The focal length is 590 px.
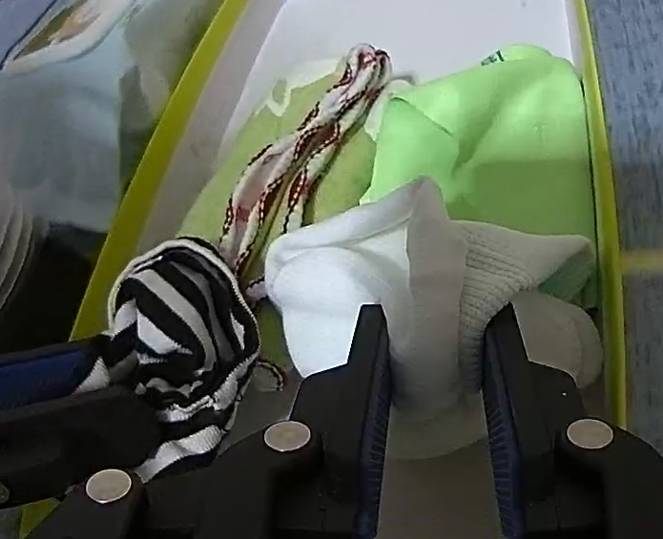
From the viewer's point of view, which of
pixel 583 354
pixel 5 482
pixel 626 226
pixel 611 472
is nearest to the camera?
pixel 611 472

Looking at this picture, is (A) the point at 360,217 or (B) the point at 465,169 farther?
(B) the point at 465,169

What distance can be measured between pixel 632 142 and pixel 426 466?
0.122 meters

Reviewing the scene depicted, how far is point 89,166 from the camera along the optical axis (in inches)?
7.87

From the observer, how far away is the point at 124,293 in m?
0.138

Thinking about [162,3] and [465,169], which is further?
[162,3]

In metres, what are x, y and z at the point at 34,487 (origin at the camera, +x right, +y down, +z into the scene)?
(-0.058, 0.044, 0.098)

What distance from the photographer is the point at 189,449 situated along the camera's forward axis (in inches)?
5.03

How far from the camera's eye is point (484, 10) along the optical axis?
23.2 centimetres

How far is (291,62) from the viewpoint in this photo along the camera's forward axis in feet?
0.842

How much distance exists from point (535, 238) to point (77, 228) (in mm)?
160

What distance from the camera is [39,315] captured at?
0.615 ft

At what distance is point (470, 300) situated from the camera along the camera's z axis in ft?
0.365

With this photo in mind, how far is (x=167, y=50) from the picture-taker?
0.218 metres

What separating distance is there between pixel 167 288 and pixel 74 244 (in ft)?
0.296

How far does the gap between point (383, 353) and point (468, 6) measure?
190 mm

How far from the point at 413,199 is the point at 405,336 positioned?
29mm

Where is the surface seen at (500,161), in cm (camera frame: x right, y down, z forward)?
(4.8, -3.0, 16.1)

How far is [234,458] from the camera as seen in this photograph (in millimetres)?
82

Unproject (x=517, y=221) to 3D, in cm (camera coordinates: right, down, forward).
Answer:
(4.9, -1.2, 15.0)

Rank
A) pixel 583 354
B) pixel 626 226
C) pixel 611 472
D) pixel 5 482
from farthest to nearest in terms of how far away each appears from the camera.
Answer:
pixel 626 226 → pixel 583 354 → pixel 5 482 → pixel 611 472

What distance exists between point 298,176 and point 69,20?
0.138 metres

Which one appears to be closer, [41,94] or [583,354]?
[583,354]
